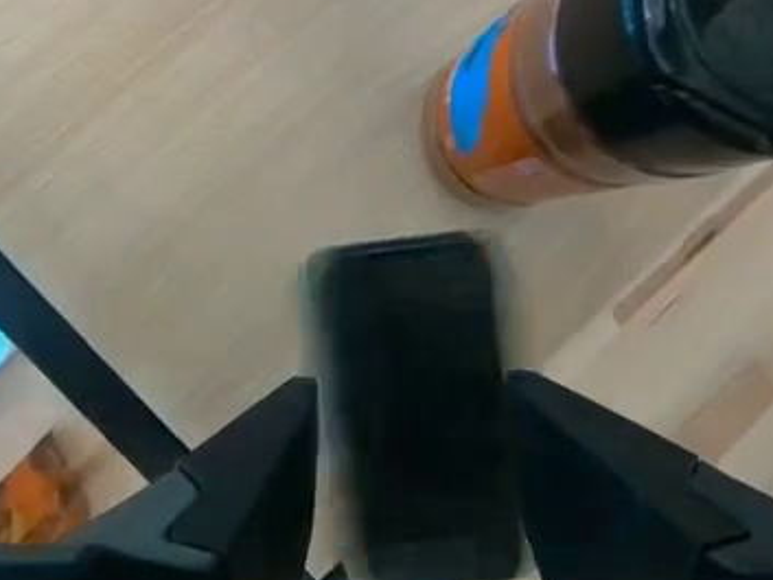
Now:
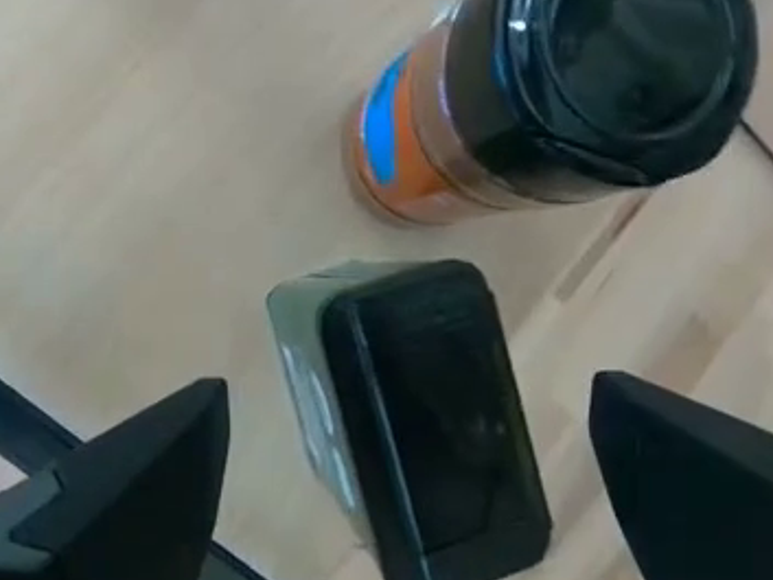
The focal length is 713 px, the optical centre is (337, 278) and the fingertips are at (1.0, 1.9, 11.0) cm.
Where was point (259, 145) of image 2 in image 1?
[336, 103]
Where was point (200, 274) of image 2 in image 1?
[256, 227]
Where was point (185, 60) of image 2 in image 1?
[273, 7]
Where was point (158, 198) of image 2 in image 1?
[226, 143]
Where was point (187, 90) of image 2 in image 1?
[271, 38]
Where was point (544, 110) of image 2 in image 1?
[673, 57]
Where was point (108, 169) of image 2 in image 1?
[181, 106]
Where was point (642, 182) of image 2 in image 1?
[772, 152]
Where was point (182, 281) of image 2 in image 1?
[237, 231]
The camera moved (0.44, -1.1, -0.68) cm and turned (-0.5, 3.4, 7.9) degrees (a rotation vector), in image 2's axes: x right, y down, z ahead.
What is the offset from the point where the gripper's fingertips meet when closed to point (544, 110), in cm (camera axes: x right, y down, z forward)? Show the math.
Same point in image 1: (673, 57)
Lens distortion: small
With the camera's turn undone = (673, 57) rotated by (0.5, -3.4, -7.9) degrees = (591, 15)
Disparity in y = 15 - 110 = -95 px
Pixels from centre = 15 - 278 = -263 px
Depth = (focal length * move down - pixels from centre * move ahead) / disparity = (713 * (-1.1) - (-263) * (-0.68)) / (-95) = (-784.3 - 178.84) / (-95) = -963.14 / (-95) = 10.1 cm
Right of the camera = (x - centre x) * depth / focal length = (544 - 337) * 10.1 / 713 = 2.9 cm
Down from the camera = (y - centre y) * depth / focal length = (110 - 278) * 10.1 / 713 = -2.4 cm
Offset = (right, down, depth) - fingertips = (2.9, -2.4, 10.1) - (1.0, 1.9, 11.0) = (1.9, -4.3, -0.9) cm
If I closed now, would that point be between the fingertips? no
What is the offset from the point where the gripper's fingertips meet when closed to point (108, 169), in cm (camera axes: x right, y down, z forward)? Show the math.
Same point in image 1: (181, 106)
Lens distortion: small
With the camera's turn undone = (181, 106) rotated by (0.5, -3.4, -7.9) degrees = (113, 123)
Disparity in y = 123 - 169 = -46 px
Pixels from centre = 123 - 278 = -155 px
Depth = (focal length * move down - pixels from centre * move ahead) / disparity = (713 * (-1.1) - (-155) * (-0.68)) / (-46) = (-784.3 - 105.4) / (-46) = -889.7 / (-46) = 19.3 cm
Right of the camera = (x - centre x) * depth / focal length = (108 - 337) * 19.3 / 713 = -6.2 cm
Down from the camera = (y - centre y) * depth / focal length = (169 - 278) * 19.3 / 713 = -3.0 cm
Offset = (right, down, depth) - fingertips = (-6.2, -3.0, 19.3) - (1.0, 1.9, 11.0) = (-7.2, -4.9, 8.3) cm
If I closed now, would that point be between the fingertips? no
